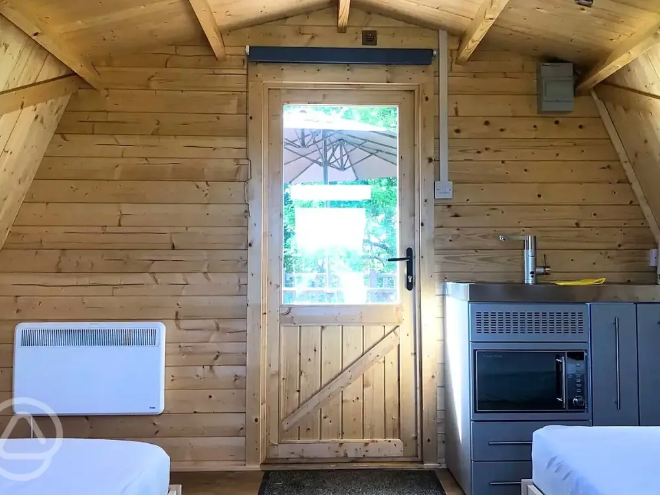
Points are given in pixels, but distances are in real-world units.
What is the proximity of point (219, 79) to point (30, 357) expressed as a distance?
5.45ft

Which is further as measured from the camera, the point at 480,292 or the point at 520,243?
the point at 520,243

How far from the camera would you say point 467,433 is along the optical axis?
2.40 metres

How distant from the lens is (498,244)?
2823 mm

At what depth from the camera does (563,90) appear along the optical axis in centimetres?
277

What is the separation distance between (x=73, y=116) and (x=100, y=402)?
56.7 inches

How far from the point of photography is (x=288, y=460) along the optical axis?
282 centimetres

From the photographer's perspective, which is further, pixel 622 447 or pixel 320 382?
pixel 320 382

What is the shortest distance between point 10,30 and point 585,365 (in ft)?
8.75

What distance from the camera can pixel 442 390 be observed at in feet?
9.15

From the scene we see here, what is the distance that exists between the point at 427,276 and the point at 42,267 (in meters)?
1.96

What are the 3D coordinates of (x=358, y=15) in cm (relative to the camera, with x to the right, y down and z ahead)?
(15, -121, 285)

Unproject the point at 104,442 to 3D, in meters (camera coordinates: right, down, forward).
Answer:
(-0.68, 0.59, 1.65)

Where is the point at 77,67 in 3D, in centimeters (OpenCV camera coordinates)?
(-116, -82, 250)

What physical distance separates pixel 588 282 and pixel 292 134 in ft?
5.52

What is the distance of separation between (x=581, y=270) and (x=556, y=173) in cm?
52

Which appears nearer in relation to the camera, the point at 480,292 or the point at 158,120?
the point at 480,292

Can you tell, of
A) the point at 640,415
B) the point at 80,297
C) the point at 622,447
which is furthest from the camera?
the point at 80,297

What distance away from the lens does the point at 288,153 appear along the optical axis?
2.92 meters

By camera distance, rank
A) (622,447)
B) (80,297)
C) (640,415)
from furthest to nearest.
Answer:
(80,297), (640,415), (622,447)

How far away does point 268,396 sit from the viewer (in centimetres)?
282

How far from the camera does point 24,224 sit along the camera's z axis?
2.76m

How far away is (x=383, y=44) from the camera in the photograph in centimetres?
286
